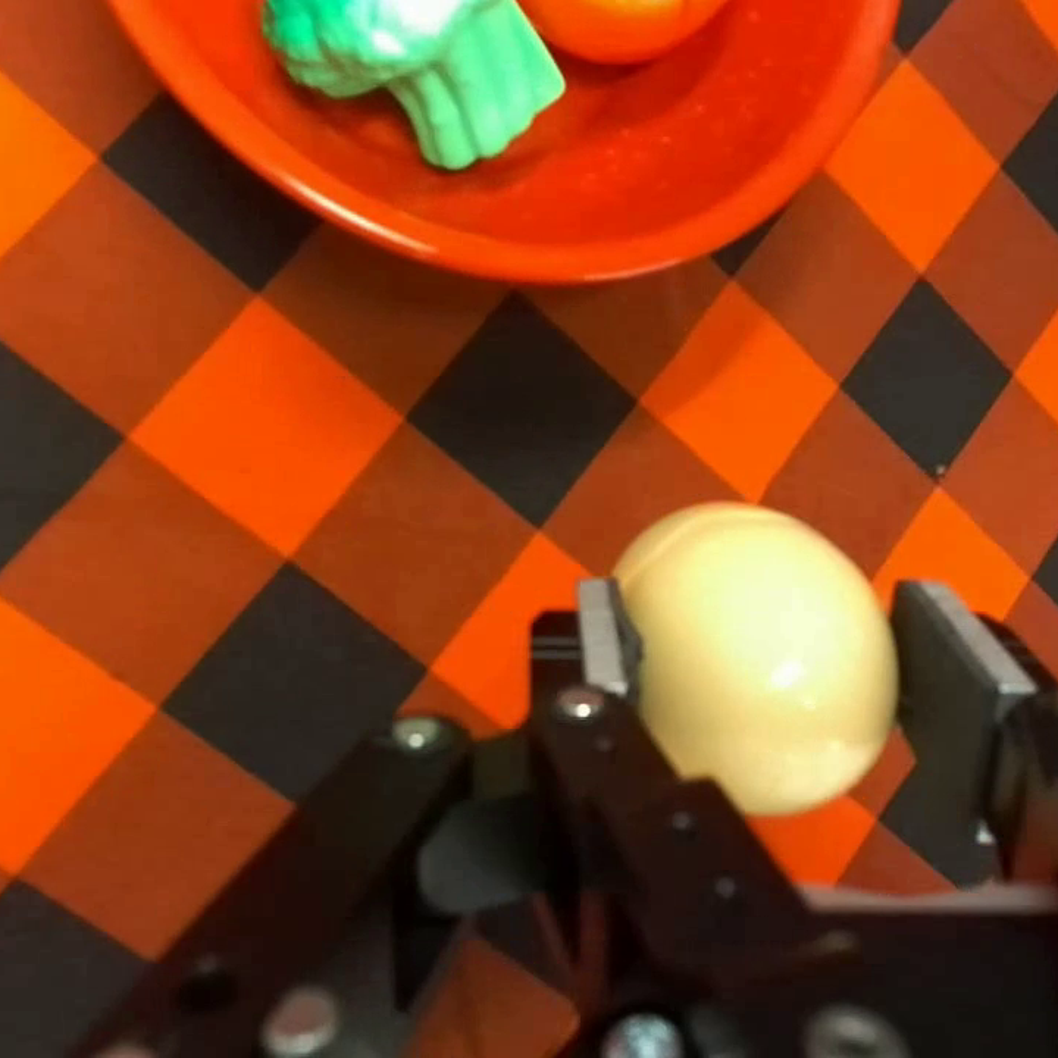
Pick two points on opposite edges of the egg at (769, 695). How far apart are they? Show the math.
Real span ≈ 4.7 cm
Edges: (732, 503), (793, 813)
Span in pixels = √((793 − 732)² + (813 − 503)²) = 316 px
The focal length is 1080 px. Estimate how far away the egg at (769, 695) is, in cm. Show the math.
Distance = focal length × real span ÷ span in pixels = 1080 × 4.7 ÷ 316 = 16.1 cm
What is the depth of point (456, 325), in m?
0.242
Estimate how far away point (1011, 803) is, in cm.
13.1
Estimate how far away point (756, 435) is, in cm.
26.9
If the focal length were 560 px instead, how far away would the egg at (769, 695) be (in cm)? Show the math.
Distance = focal length × real span ÷ span in pixels = 560 × 4.7 ÷ 316 = 8.3 cm
